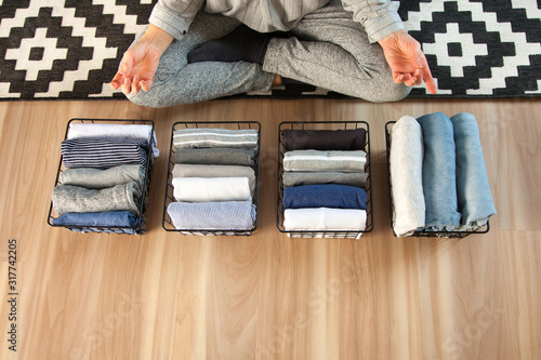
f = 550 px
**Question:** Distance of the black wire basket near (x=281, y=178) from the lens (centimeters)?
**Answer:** Around 136.9 centimeters.

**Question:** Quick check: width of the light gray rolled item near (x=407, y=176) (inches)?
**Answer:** Around 2.7 inches across.

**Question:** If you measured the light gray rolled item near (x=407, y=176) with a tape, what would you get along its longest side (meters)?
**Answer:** I'd guess 0.258 meters.

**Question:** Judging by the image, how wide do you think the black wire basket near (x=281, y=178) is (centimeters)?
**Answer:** I'd put it at 23.6 centimeters.

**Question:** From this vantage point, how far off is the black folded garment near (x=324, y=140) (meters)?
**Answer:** About 1.267 meters.

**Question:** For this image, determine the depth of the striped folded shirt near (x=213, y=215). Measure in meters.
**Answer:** Roughly 1.221 meters from the viewpoint.

